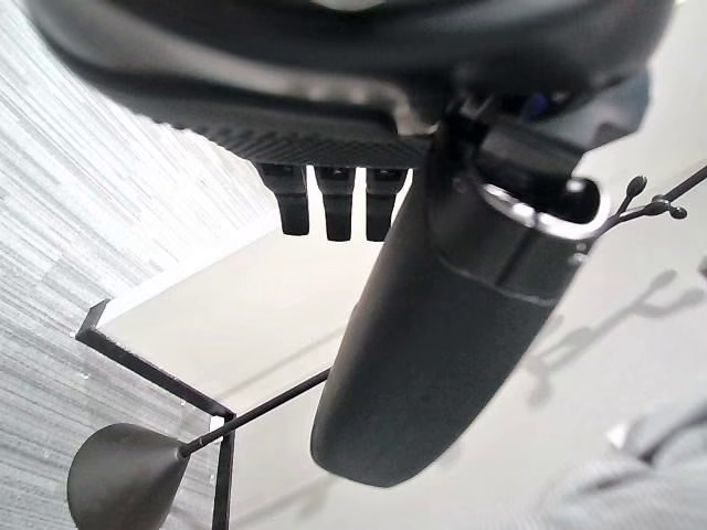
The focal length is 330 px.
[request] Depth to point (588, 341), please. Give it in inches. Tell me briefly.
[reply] Approximately 29.9 in.
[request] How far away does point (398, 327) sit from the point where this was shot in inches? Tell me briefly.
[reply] Around 2.9 in.
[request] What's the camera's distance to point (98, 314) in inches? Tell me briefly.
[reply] The depth is 29.7 in.
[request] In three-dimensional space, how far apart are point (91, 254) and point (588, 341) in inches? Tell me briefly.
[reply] 47.0 in
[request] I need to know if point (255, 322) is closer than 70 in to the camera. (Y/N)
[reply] Y
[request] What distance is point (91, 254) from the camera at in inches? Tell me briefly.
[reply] 32.1 in.
